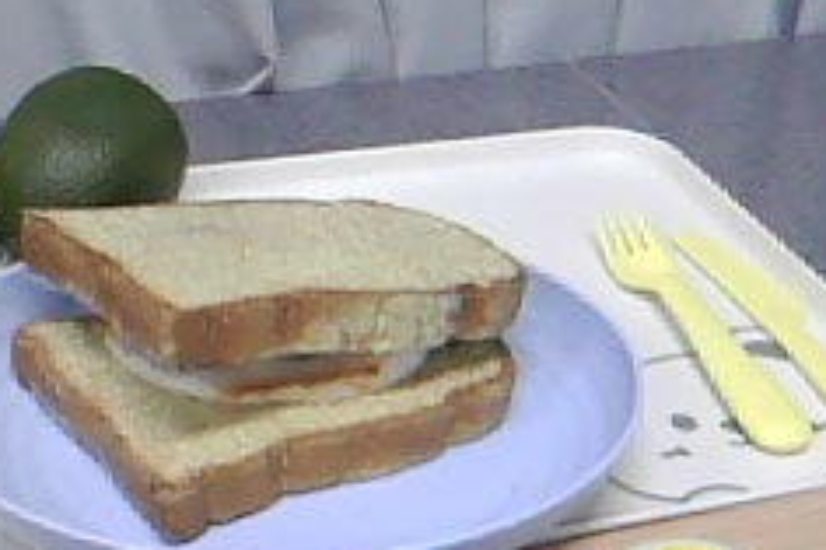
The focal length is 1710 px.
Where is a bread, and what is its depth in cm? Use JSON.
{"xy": [204, 285], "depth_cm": 48.8}
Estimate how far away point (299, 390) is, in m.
0.515
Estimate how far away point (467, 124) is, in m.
0.780
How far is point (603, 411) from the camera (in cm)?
53.9
